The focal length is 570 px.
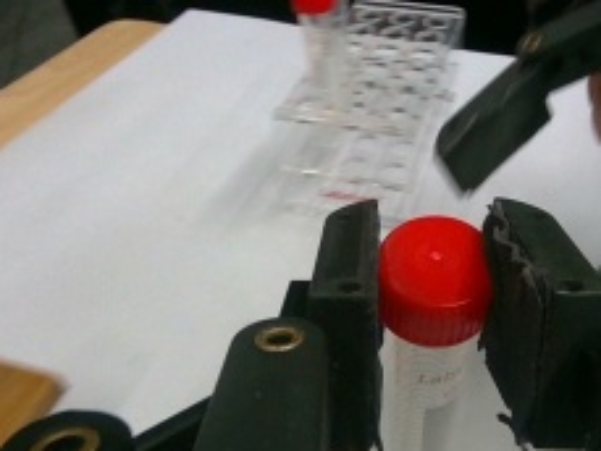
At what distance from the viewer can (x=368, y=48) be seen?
0.370 m

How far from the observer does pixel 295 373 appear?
6.5 centimetres

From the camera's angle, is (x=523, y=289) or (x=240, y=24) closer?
(x=523, y=289)

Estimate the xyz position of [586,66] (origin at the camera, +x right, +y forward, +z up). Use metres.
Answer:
(0.088, 0.165, 0.049)

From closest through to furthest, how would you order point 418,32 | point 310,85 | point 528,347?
point 528,347 → point 310,85 → point 418,32

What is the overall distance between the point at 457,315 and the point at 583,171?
12.89 inches

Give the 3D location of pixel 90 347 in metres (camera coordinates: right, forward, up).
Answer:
(-0.105, 0.305, -0.062)

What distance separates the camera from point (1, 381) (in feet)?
0.630

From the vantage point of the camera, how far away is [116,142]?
1.436ft

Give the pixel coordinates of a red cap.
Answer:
(429,297)

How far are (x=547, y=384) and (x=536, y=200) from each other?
0.988 feet

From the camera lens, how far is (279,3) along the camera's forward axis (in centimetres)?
119.0

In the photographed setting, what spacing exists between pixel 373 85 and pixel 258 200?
10.5cm

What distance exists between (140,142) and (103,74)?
0.117m

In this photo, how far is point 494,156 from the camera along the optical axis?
0.176 metres

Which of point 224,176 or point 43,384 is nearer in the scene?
point 43,384

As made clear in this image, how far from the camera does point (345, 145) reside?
353 mm

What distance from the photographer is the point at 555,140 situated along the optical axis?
388 millimetres
